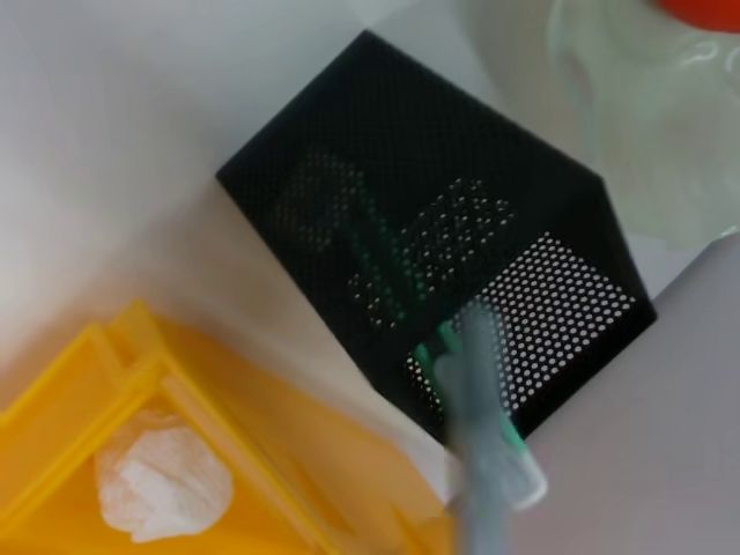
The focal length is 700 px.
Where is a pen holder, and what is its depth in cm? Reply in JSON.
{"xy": [428, 243], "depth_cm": 17.2}
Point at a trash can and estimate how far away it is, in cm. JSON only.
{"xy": [69, 394], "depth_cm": 20.4}
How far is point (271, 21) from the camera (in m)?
0.216
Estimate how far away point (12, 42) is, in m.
0.184
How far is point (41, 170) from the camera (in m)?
0.207
